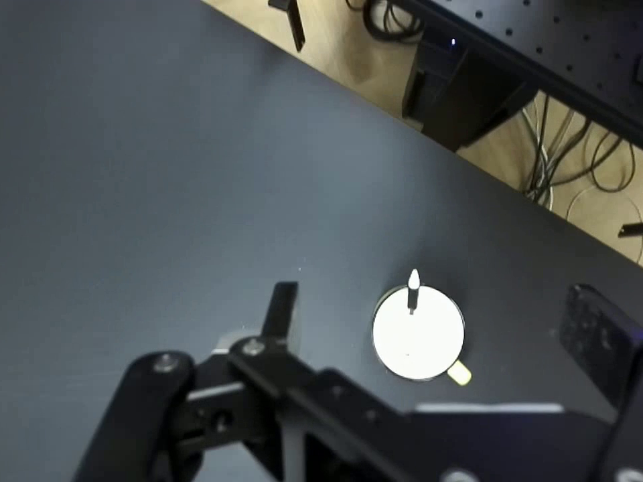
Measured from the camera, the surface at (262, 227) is 59.3 cm away.
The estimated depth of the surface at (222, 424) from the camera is 11.6 cm.
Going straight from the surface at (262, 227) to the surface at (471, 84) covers 34.0 cm.
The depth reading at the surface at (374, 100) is 136.6 cm.
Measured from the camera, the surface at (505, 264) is 57.5 cm away.
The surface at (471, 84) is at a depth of 65.4 cm.
